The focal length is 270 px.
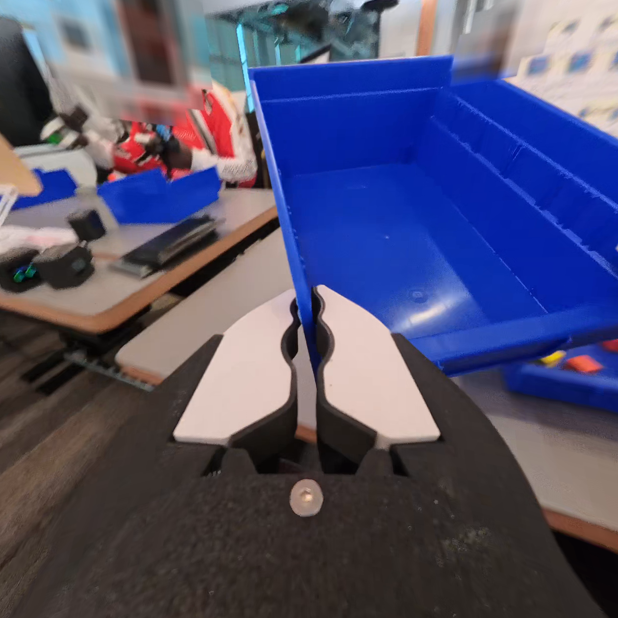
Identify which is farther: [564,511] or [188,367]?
[564,511]

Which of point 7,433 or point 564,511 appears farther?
point 7,433

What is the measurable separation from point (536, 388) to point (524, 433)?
48mm

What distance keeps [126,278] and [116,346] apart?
1307mm

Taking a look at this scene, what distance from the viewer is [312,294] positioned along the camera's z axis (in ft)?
0.401

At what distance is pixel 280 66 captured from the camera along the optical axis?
0.253m

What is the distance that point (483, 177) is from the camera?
0.823ft

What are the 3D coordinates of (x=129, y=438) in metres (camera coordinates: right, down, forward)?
(-0.042, 0.030, 0.063)

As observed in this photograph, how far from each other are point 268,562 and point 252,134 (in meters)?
1.563

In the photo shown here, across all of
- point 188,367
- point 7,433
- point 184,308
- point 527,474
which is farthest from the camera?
point 7,433

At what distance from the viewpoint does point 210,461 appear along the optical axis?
0.059 meters

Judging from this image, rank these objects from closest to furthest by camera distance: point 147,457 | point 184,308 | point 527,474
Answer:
point 147,457 < point 527,474 < point 184,308

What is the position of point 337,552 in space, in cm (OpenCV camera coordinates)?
(0.4, 3.8, 4.2)

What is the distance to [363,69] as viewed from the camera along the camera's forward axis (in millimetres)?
264

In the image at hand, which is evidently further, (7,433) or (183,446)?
(7,433)

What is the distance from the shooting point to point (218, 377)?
78 millimetres

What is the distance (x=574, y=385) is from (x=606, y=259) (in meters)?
0.152

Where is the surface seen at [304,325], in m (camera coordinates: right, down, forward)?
(-0.002, 0.007, 0.118)

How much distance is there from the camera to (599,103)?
43.9 cm

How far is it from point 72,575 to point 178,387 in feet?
0.127

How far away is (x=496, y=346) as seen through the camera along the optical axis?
0.135 m

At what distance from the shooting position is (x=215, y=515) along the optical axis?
0.047 m

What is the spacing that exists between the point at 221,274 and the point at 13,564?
108.2 cm
